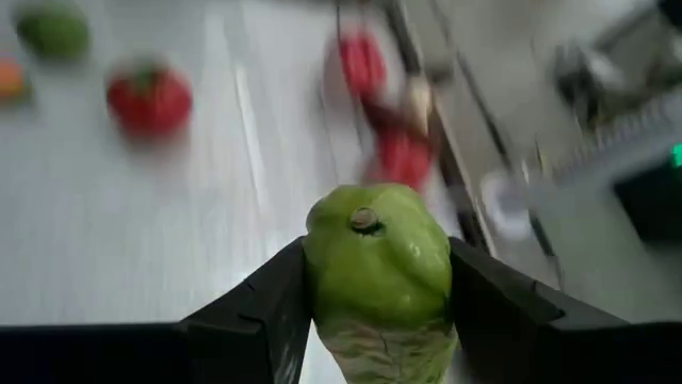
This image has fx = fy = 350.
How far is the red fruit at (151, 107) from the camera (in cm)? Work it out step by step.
True span ≈ 6.0 cm
Opposite edges: (140, 67), (160, 136)
Span in pixels = √((160 - 140)² + (136 - 67)²) = 72 px
Distance = focal length · true span / span in pixels = 350 · 6.0 / 72 = 29.2 cm
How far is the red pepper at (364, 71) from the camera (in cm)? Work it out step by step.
True span ≈ 7.4 cm
Opposite edges: (354, 34), (372, 96)
Span in pixels = √((372 - 354)² + (96 - 34)²) = 65 px
Distance = focal length · true span / span in pixels = 350 · 7.4 / 65 = 39.8 cm
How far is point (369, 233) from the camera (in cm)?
8.5
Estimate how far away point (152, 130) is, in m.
0.309
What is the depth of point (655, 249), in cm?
218.3
